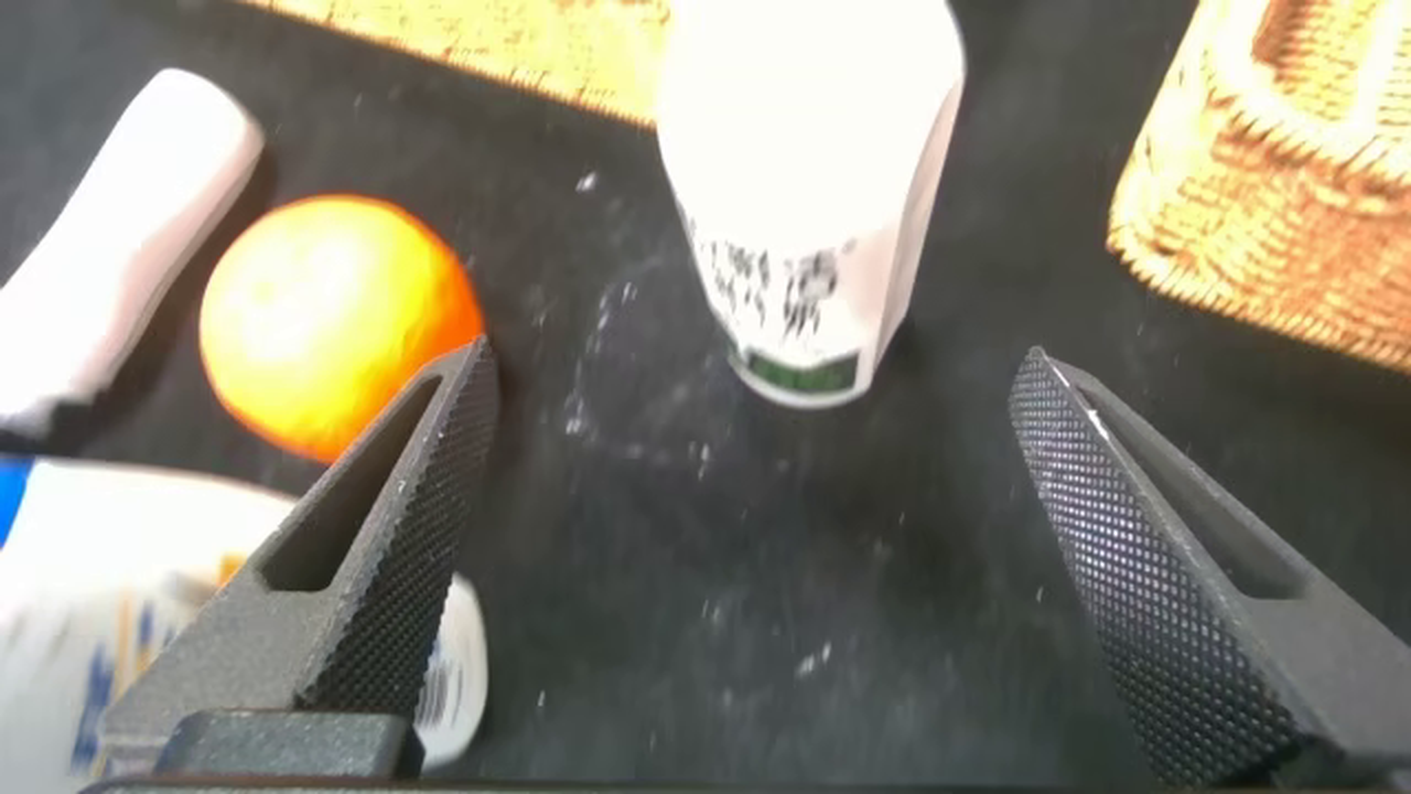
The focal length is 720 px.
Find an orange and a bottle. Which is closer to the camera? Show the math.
Orange: pixel (340, 298), depth ≈ 18.1 cm
Bottle: pixel (810, 87), depth ≈ 11.6 cm
Compare the depths: 11.6 < 18.1
Answer: bottle
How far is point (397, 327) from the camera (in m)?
0.186
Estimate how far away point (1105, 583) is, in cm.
9.5
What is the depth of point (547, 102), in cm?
27.8
